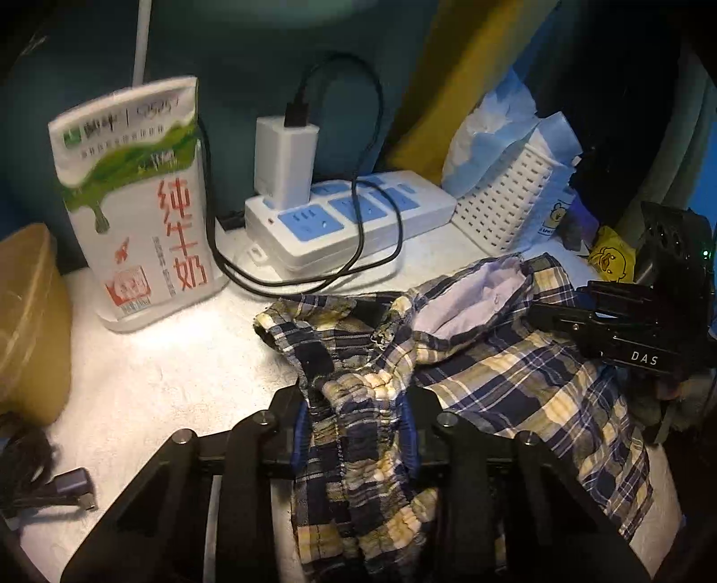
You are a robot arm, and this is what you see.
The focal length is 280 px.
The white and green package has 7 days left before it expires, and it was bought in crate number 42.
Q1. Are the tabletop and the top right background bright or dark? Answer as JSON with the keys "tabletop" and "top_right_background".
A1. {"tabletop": "bright", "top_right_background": "dark"}

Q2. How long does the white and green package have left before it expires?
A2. 7 days

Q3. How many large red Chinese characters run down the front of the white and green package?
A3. There are three large red characters.

Q4. Work out how far the charger at [284, 161] is from point [330, 157]. Give it in centimeters. Answer in a sentence.
A4. That's roughly 4.7 cm.

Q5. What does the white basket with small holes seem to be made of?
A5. Plastic

Q6. So how far is point [321, 459] from the plaid pants at [515, 385]? Give it in centimeters. Tell me briefly.
A6. 10.6 cm or so.

Q7. Between point [167, 453] and the charger at [284, 161], what's closest to the camera? Answer in a sentence.
A7. That would be point [167, 453].

